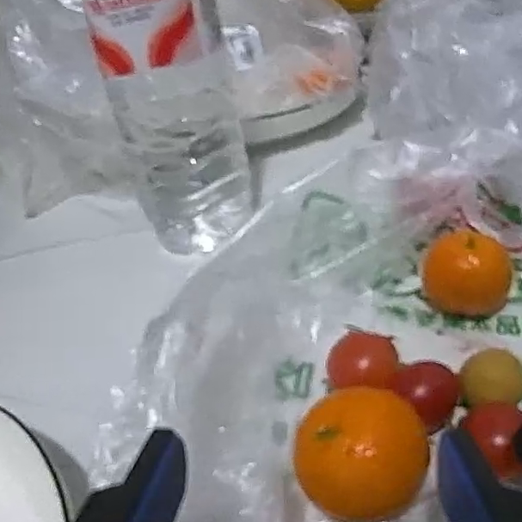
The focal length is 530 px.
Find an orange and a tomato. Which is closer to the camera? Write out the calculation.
Orange: pixel (360, 459), depth ≈ 14.9 cm
Tomato: pixel (427, 385), depth ≈ 18.3 cm
Comparison: 14.9 < 18.3
Answer: orange
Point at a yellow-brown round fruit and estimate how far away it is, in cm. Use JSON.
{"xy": [494, 377], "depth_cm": 18.2}
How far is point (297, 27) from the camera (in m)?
0.35
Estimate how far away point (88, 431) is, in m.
0.21
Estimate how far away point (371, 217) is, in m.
0.25
